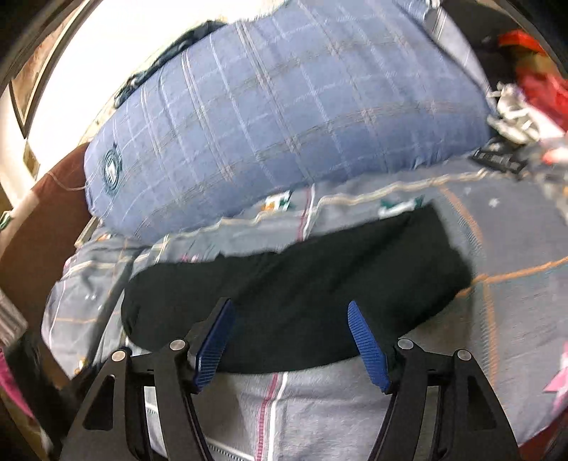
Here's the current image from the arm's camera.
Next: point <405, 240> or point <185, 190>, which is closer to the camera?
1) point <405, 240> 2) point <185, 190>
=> 1
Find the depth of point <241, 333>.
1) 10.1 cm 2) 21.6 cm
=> 2
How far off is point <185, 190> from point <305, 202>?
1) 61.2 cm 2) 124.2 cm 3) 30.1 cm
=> 3
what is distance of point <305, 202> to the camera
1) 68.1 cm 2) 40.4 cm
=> 2
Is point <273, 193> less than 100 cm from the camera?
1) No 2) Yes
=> 2
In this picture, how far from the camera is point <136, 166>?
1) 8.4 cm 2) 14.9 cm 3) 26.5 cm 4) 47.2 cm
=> 4
